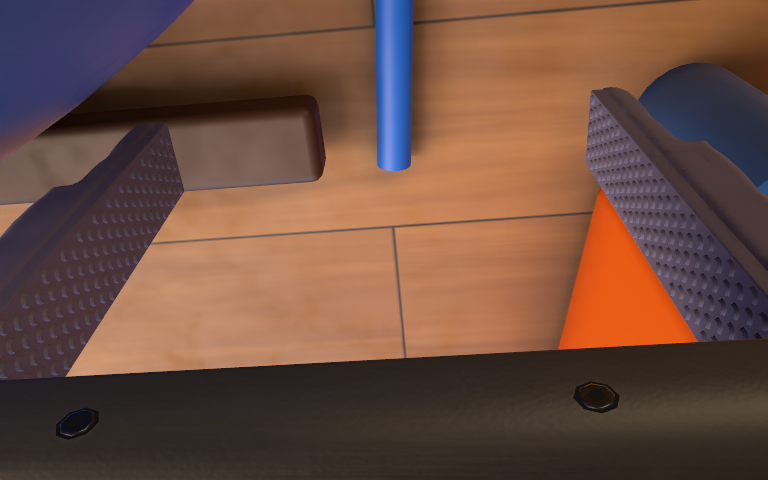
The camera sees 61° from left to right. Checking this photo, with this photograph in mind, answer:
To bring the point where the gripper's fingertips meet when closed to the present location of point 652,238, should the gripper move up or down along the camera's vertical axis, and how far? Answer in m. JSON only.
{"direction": "down", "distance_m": 0.030}

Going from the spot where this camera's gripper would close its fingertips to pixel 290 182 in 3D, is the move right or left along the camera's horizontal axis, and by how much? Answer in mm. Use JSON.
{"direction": "left", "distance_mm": 39}

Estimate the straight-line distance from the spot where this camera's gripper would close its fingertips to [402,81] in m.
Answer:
0.087

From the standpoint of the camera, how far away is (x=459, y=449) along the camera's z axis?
67 millimetres

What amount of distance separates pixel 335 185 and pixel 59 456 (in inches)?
10.22

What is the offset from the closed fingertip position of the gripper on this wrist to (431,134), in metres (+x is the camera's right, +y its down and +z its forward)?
(0.024, -0.019, 0.105)

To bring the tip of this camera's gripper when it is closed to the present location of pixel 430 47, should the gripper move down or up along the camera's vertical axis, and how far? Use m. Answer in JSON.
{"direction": "up", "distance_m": 0.055}

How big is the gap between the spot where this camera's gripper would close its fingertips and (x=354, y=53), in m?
0.102

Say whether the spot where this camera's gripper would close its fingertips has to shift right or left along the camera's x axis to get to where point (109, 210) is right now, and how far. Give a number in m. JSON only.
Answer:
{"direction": "left", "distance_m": 0.066}

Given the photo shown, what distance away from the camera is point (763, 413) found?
0.068 m

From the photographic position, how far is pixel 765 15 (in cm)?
28.2

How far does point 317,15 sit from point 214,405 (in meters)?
0.239

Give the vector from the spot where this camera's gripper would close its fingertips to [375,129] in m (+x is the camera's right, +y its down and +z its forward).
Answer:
(-0.002, -0.022, 0.105)

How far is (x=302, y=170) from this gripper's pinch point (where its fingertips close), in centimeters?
8.4

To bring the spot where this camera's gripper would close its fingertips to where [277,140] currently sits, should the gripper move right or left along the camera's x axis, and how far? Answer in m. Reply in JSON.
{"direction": "left", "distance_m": 0.043}

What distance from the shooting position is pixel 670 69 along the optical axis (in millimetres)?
294

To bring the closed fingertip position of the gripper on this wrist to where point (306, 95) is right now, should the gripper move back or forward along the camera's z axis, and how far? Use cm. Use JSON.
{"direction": "forward", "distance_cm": 7.9}

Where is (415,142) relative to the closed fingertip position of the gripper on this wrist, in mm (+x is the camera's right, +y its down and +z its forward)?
(17, -16, 108)

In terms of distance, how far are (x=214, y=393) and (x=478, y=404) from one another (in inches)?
1.22

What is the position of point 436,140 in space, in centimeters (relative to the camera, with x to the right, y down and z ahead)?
(2.5, -4.7, 31.3)
